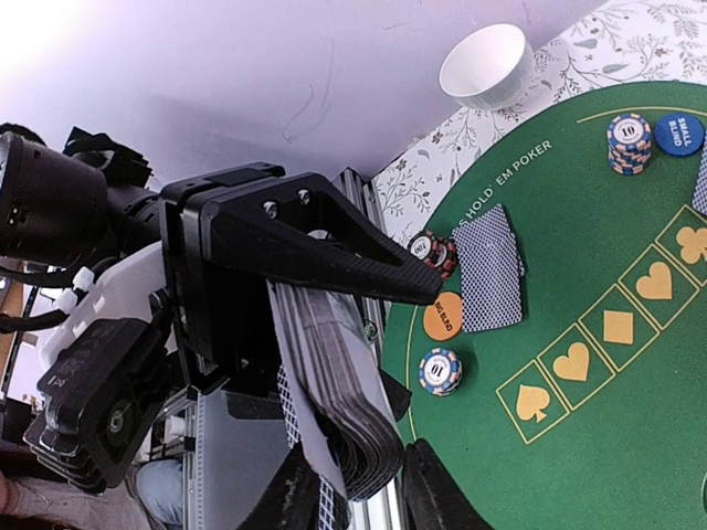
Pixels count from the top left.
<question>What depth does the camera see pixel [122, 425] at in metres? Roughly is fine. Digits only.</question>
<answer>0.09</answer>
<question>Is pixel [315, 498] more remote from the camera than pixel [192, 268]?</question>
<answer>No.</answer>
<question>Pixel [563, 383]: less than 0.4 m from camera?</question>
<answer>Yes.</answer>
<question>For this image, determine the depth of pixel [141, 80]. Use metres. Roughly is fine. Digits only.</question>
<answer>0.43</answer>
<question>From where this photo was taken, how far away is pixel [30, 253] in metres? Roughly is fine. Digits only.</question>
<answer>0.13</answer>
